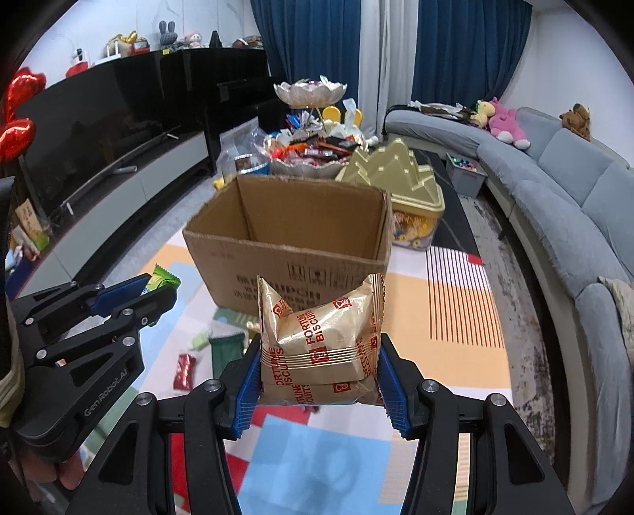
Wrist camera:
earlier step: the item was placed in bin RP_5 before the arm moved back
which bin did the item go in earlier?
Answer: it went in bin RP_5.
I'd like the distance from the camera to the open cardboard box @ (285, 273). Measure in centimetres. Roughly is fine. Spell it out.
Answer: twenty-five centimetres
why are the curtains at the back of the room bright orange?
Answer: they aren't orange, the heavy curtains are dark blue with a white one between them.
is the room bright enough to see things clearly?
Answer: yes, it's bright and fairly clear
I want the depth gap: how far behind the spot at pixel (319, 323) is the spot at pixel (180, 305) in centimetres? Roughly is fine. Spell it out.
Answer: twenty-seven centimetres
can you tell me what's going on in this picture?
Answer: a black gripper holds a shiny gold snack packet in front of a cardboard box on a colourful table, with a second gripper at the left and a living room with a sofa and tv behind.
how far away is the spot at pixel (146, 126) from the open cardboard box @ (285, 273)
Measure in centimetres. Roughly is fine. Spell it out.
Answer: one hundred eighty-three centimetres
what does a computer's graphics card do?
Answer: it handles drawing images and video so they can be shown on the screen.
